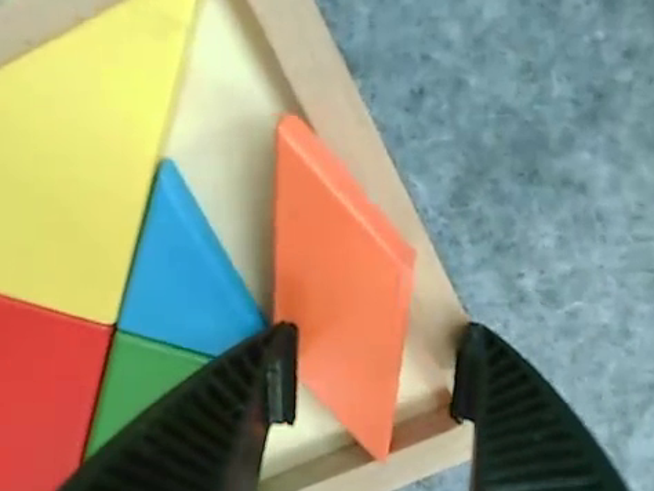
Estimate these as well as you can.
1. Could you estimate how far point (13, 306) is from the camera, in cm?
I'd estimate 12cm.
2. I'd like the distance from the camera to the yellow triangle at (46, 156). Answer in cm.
The depth is 11cm.
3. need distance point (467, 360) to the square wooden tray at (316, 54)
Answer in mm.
~60mm
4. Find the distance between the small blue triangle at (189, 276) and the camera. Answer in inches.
5in.
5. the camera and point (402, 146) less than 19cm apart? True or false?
true
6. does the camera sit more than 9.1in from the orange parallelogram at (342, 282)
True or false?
false
